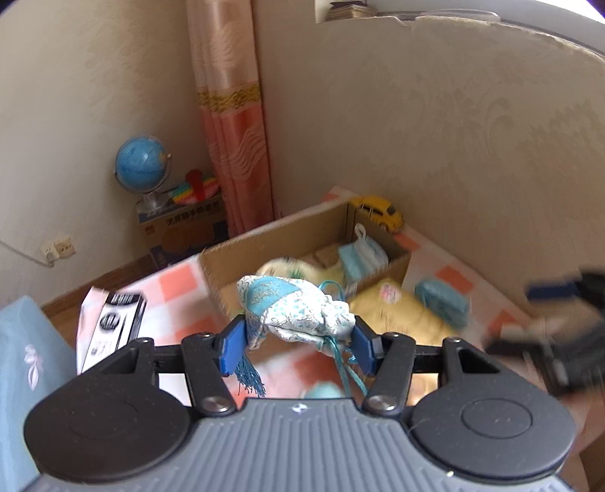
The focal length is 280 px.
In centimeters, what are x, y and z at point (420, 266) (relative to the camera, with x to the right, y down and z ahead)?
(18.2, 1.8, 39.7)

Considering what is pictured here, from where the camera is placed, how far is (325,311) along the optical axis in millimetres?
133

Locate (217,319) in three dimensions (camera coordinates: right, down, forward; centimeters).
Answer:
(-10.5, 8.4, 34.4)

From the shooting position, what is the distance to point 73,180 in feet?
2.73

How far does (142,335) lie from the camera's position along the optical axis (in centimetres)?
32.7

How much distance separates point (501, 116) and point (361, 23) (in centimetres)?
28.5

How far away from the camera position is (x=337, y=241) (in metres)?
0.43

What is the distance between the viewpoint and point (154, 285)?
1.294ft

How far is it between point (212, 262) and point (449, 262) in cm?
34.8

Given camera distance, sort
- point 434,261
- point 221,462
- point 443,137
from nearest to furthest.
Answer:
point 221,462 → point 443,137 → point 434,261

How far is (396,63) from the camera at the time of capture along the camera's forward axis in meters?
0.35

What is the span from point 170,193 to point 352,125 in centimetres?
82.1

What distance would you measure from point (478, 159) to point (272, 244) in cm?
31.1

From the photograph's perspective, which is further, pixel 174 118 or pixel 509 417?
pixel 174 118

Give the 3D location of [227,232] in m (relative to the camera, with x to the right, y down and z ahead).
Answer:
(-0.285, -0.086, 1.101)

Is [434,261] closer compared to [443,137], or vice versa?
[443,137]

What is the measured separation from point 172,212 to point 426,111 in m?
0.87

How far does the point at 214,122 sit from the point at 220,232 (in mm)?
455

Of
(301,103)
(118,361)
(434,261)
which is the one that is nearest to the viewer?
(118,361)

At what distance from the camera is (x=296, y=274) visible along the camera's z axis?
13.76 inches

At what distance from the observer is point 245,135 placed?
76.5 cm

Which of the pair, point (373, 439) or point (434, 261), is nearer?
point (373, 439)

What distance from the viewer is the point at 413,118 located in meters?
0.38
